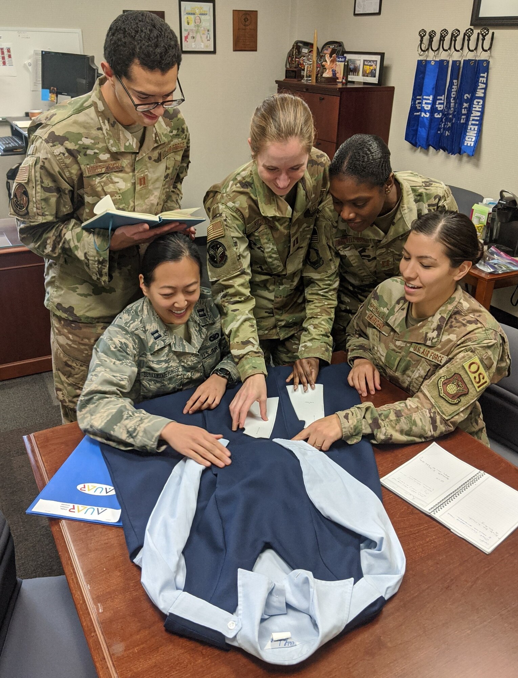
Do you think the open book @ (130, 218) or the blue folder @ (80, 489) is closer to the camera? The blue folder
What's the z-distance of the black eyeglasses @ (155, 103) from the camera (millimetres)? 1819mm
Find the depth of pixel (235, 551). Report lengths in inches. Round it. 56in
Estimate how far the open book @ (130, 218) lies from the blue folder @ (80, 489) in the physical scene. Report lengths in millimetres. 628mm
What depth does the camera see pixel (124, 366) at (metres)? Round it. 1.82m
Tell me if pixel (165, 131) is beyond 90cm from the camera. Yes
